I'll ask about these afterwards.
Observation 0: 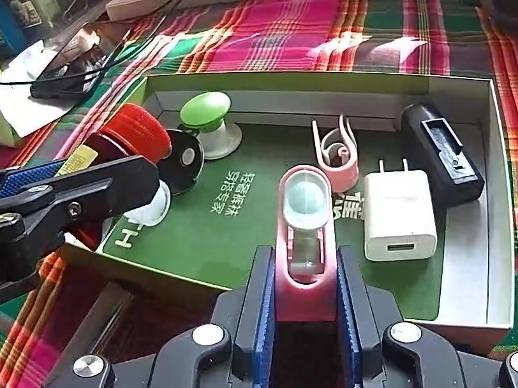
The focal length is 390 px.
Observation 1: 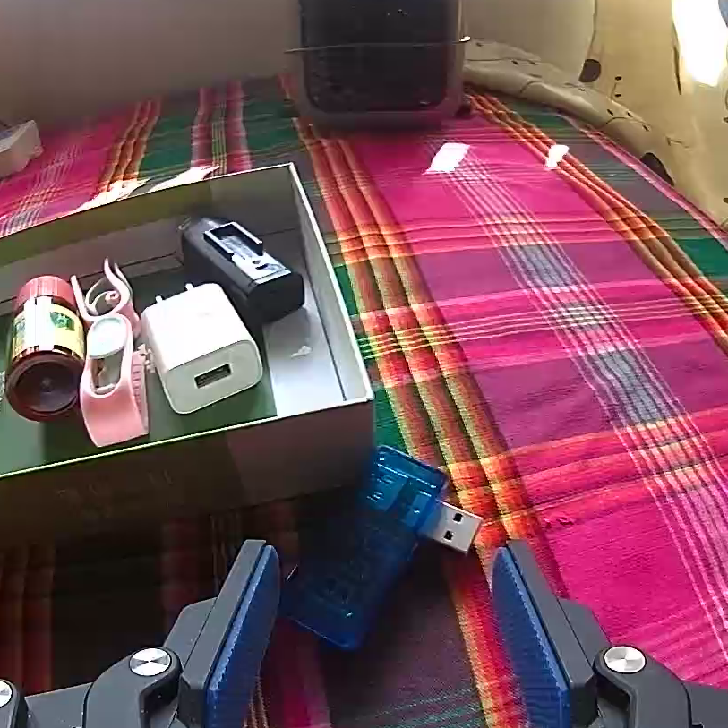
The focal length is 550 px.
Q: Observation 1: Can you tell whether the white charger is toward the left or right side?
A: Left
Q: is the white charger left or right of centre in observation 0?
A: Right
